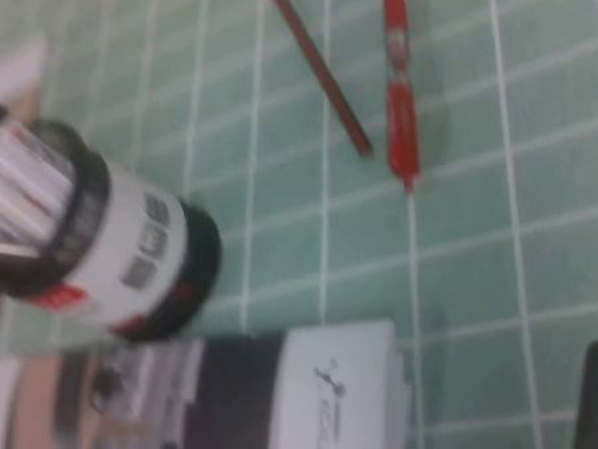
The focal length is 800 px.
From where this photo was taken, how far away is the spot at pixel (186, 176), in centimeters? around 45.9 cm
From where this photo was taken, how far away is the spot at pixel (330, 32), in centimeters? around 43.6 cm
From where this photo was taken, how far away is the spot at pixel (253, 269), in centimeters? around 39.8 cm
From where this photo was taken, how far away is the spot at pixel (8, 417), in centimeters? around 45.5 cm
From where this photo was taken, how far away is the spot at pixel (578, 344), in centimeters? around 28.5 cm
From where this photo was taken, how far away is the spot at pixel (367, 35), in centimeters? around 41.8 cm
